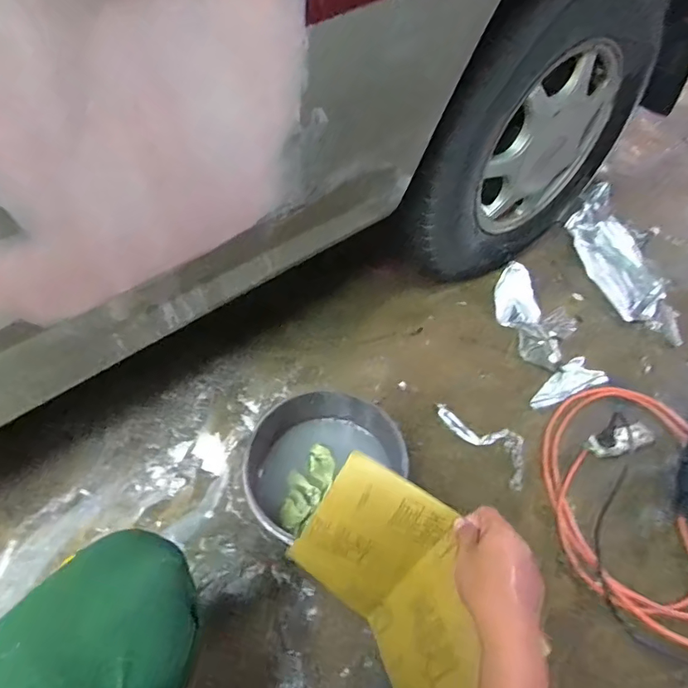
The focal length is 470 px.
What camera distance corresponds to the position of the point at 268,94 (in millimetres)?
460

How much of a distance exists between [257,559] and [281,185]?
0.629 metres

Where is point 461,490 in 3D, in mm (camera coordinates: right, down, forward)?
(214, 267, 861)

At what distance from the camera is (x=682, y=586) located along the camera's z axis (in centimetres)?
77.5

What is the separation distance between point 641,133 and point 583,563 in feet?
4.710

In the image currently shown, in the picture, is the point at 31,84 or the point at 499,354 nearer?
the point at 31,84

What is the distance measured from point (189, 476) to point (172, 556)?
0.389 metres

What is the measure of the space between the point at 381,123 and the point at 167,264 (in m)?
0.309

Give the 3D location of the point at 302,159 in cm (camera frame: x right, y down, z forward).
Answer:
(-4.8, -21.1, 53.9)

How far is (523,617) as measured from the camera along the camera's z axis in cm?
40.2

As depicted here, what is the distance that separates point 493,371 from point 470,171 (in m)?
0.430

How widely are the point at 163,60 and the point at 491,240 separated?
81.3cm

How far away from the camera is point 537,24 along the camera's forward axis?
682 millimetres

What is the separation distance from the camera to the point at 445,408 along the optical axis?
970 mm

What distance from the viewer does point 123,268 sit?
0.511 metres

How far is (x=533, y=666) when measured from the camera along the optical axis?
372 mm

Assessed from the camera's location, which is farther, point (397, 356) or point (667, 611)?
point (397, 356)

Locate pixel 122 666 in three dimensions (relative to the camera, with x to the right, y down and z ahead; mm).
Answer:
(-204, 296, 434)

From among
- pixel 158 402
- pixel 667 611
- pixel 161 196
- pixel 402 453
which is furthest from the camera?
pixel 158 402

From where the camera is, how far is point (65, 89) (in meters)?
0.357

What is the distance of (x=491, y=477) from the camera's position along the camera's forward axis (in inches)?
34.37

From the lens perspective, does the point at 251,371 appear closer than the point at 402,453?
No

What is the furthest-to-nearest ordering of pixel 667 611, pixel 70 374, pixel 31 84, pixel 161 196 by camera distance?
pixel 667 611 > pixel 70 374 > pixel 161 196 > pixel 31 84
